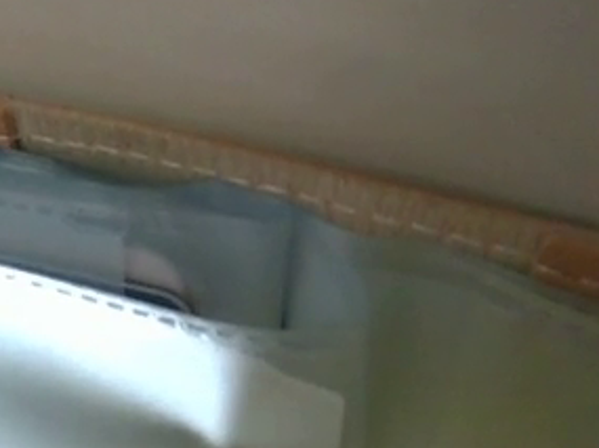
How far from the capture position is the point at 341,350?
0.066 metres

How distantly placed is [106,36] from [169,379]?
0.094 ft

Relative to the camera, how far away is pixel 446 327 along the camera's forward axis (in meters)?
0.063

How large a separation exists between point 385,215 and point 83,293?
0.083 feet

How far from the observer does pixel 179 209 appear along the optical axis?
0.063m

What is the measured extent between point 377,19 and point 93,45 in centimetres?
2.3

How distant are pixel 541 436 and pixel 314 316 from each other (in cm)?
2.0

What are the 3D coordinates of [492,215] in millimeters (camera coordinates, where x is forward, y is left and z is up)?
(60, -13, 0)

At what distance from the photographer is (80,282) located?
6.6 centimetres

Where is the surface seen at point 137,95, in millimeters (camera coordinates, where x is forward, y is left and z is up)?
(67, 13, 10)

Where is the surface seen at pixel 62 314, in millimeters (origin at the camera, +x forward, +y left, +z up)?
(69, 20, -8)

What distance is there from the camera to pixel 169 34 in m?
0.063

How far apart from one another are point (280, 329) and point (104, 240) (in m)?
0.016

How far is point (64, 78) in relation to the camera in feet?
0.227

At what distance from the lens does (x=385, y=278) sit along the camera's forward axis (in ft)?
0.204

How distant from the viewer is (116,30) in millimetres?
65

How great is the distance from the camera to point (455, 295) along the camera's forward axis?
6.2cm
